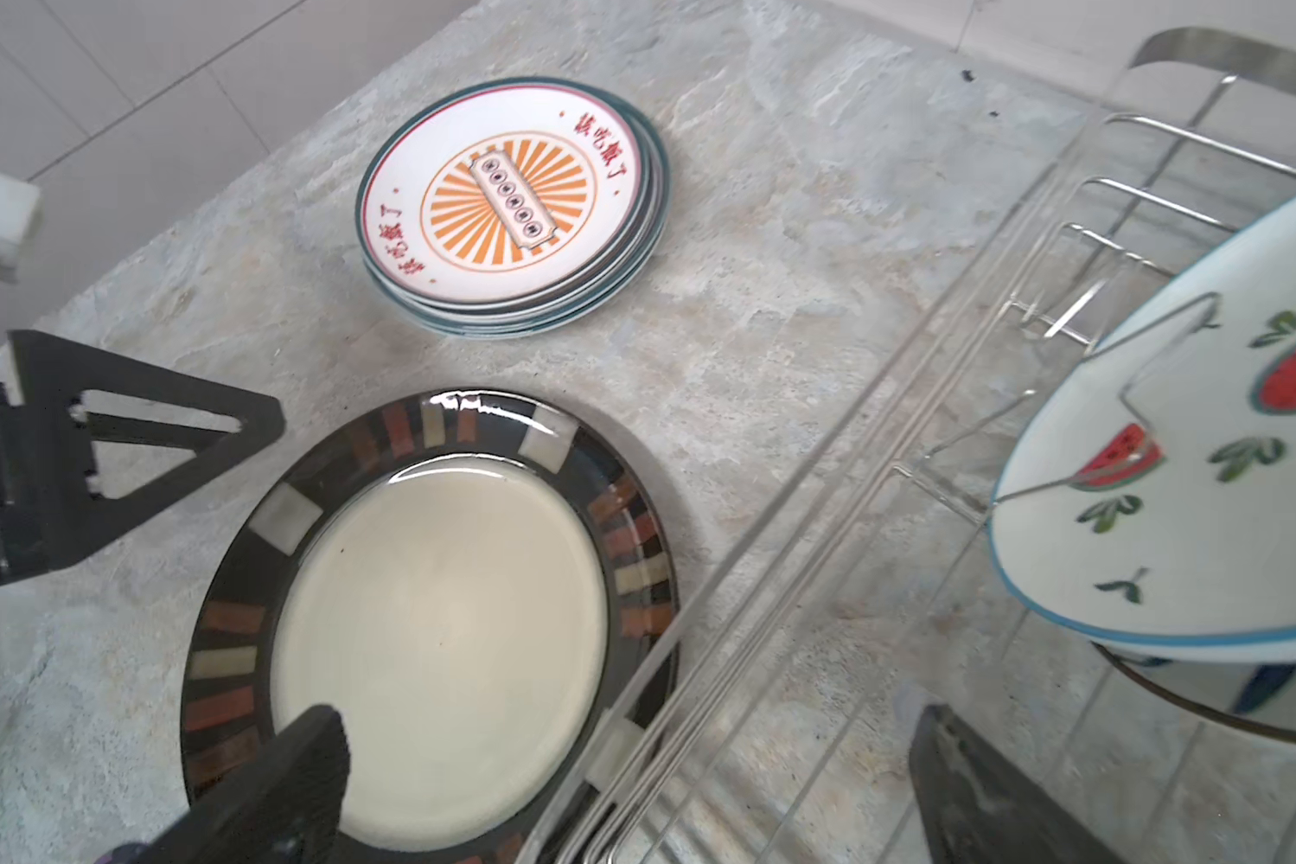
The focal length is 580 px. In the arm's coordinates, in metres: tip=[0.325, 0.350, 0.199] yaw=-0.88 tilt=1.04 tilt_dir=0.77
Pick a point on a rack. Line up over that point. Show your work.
Rack: pixel (853, 617)
Spot straight below the gripper: (664, 778)
Error right in the image ≈ 0.088 m
Error up in the image ≈ 0.057 m
Image right, in the arm's axes = (cos(yaw), sin(yaw)) = (cos(-0.88), sin(-0.88)) = (0.637, -0.771)
Image up, in the arm's axes = (-sin(yaw), cos(yaw)) = (0.771, 0.637)
Move = error right × image right + error up × image up = 0.088 × (0.637, -0.771) + 0.057 × (0.771, 0.637) = (0.100, -0.032) m
Goal = tip + move = (0.325, 0.350) + (0.100, -0.032) = (0.425, 0.318) m
Length of the move = √(0.100² + (-0.032)²) = 0.105 m
Lined up before moving (within 0.02 m)? 0.105 ≥ 0.02, so no
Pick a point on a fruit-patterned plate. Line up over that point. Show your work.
Fruit-patterned plate: pixel (1268, 531)
Spot straight below the gripper: (664, 778)
Error right in the image ≈ 0.167 m
Error up in the image ≈ 0.046 m
Image right, in the arm's axes = (cos(yaw), sin(yaw)) = (cos(-0.88), sin(-0.88)) = (0.637, -0.771)
Image up, in the arm's axes = (-sin(yaw), cos(yaw)) = (0.771, 0.637)
Move = error right × image right + error up × image up = 0.167 × (0.637, -0.771) + 0.046 × (0.771, 0.637) = (0.142, -0.099) m
Goal = tip + move = (0.325, 0.350) + (0.142, -0.099) = (0.467, 0.251) m
Length of the move = √(0.142² + (-0.099)²) = 0.173 m
Lined up before moving (within 0.02 m)? 0.173 ≥ 0.02, so no
